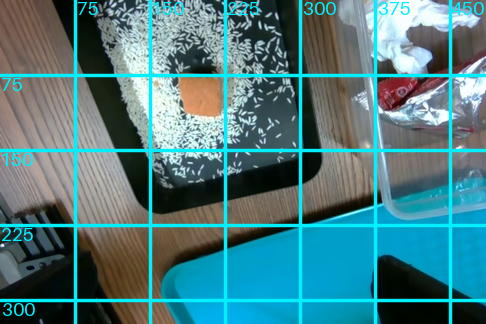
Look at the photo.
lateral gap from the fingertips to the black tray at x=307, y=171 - 7.2 cm to the right
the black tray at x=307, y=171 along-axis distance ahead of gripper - 18.6 cm
